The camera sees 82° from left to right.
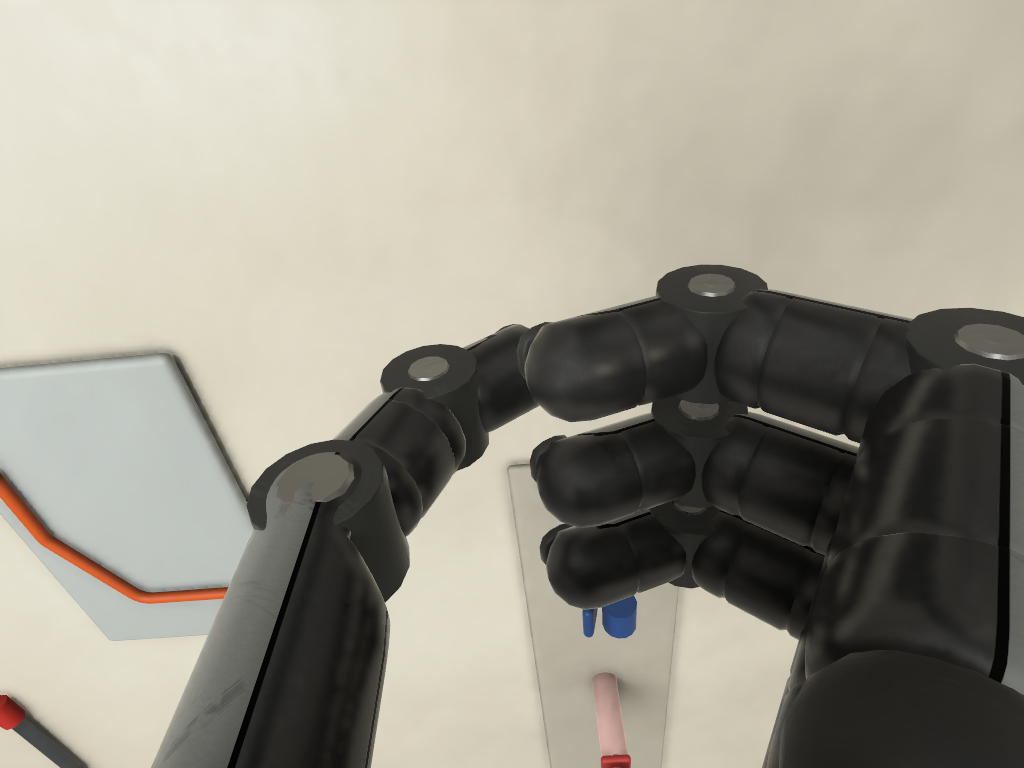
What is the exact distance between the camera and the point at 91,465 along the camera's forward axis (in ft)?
1.030

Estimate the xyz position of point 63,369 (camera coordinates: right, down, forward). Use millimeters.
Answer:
(-212, -7, 280)

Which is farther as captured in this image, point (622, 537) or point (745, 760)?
point (745, 760)

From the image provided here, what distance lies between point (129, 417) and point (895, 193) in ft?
1.192

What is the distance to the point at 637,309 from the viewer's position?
0.086 meters

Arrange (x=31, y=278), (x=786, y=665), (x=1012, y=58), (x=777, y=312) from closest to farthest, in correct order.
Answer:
(x=777, y=312) → (x=1012, y=58) → (x=31, y=278) → (x=786, y=665)

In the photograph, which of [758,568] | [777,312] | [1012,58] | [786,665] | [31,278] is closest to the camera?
[777,312]

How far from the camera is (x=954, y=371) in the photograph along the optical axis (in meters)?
0.065

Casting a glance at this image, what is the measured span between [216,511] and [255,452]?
0.047 m

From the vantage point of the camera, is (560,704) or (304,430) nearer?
(304,430)

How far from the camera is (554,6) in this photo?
8.03 inches

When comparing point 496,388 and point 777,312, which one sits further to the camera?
point 496,388

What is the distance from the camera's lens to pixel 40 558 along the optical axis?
0.357 meters

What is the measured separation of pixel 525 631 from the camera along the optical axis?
0.418 m

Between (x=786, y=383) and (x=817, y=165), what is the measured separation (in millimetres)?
198

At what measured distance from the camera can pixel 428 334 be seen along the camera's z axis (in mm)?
278

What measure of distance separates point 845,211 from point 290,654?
26.2cm

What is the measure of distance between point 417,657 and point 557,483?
0.395 m

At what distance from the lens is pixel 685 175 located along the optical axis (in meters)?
0.237

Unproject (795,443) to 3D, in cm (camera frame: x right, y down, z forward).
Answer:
(4.4, 0.9, 9.1)

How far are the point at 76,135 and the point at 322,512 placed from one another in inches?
8.99

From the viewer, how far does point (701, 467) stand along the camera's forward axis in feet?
0.324

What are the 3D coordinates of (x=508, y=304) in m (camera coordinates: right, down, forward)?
(-0.002, -0.036, 0.270)
